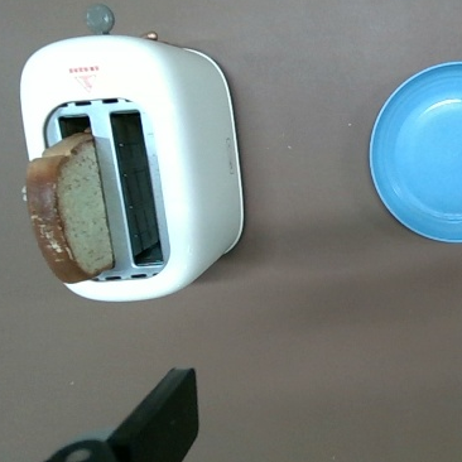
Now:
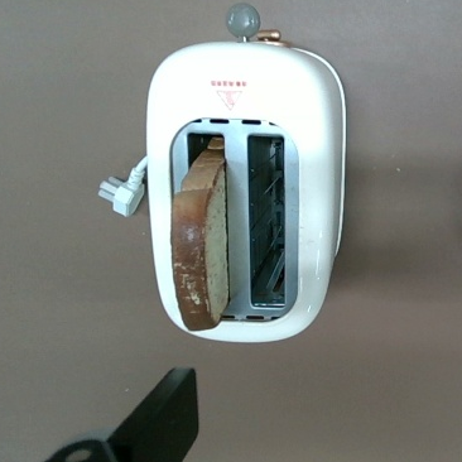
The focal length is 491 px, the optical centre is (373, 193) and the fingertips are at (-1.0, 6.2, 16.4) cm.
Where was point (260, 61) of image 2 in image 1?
[111, 47]
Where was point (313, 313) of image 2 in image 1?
[196, 268]
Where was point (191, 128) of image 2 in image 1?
[60, 112]
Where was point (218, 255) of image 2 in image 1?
[89, 217]
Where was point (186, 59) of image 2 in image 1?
[47, 53]
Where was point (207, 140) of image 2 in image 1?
[83, 125]
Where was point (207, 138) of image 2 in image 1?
[79, 122]
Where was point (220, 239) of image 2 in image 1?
[91, 203]
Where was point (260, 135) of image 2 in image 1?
[120, 113]
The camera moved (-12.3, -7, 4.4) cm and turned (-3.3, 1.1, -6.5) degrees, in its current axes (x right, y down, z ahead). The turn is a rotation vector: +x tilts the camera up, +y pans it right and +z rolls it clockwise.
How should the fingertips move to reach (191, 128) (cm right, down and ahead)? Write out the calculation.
Match in image 1: (60, 112)
Lens distortion: small
Without the rotation = (60, 112) rotated by (3.3, -1.1, 6.5) degrees = (55, 45)
Parallax in x = 55 - 191 = -136 px
Pixels from centre = 55 - 373 = -318 px
Depth = (focal length · move right - pixels from centre · move ahead) / parallax = (491 · (-12.3) - (-318) · 4.4) / (-136) = (-6039.3 - (-1399.2)) / (-136) = -4640.1 / (-136) = 34.1 cm
Right of the camera ≈ -12.8 cm
Down from the camera ≈ -4.6 cm
Offset = (right, down, depth) - fingertips = (-12.8, -4.6, 34.1) - (-1.0, 6.2, 16.4) = (-11.8, -10.8, 17.7) cm
Between the fingers? no
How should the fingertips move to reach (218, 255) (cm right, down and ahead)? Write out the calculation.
Match in image 1: (89, 217)
Lens distortion: small
Without the rotation = (89, 217) rotated by (3.3, -1.1, 6.5) degrees = (77, 156)
Parallax in x = 77 - 218 = -141 px
Pixels from centre = 77 - 373 = -296 px
Depth = (focal length · move right - pixels from centre · move ahead) / parallax = (491 · (-12.3) - (-296) · 4.4) / (-141) = (-6039.3 - (-1302.4)) / (-141) = -4736.9 / (-141) = 33.6 cm
Right of the camera = (x - centre x) · depth / focal length = (218 - 373) · 33.6 / 491 = -10.6 cm
Down from the camera = (y - centre y) · depth / focal length = (255 - 193) · 33.6 / 491 = 4.2 cm
Offset = (right, down, depth) - fingertips = (-10.6, 4.2, 33.6) - (-1.0, 6.2, 16.4) = (-9.6, -2.0, 17.2) cm
Between the fingers? no
